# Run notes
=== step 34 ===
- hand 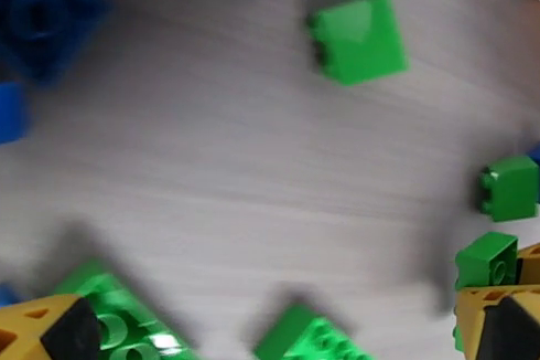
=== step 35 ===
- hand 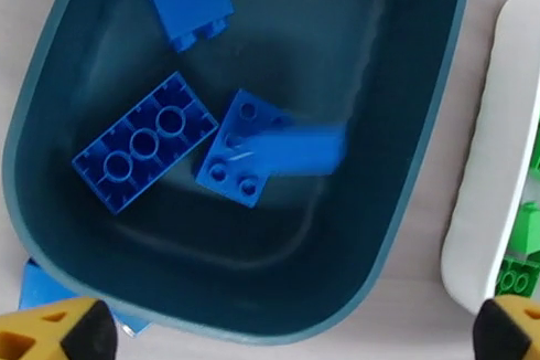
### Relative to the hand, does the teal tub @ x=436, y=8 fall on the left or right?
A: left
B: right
B

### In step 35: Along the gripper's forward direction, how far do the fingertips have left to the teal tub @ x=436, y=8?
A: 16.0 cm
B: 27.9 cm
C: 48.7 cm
A

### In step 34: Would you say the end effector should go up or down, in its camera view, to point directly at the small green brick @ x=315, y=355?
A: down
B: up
A

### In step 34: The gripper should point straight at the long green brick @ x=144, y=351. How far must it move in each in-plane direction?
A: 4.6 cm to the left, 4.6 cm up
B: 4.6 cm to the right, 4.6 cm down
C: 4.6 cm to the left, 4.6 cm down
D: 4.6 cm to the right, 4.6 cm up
C

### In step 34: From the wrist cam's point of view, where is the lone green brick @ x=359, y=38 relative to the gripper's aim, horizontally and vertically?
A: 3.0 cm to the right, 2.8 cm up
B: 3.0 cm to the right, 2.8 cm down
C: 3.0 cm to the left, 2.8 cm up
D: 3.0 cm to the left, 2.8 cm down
A

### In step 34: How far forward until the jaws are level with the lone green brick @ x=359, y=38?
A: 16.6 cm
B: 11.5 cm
B

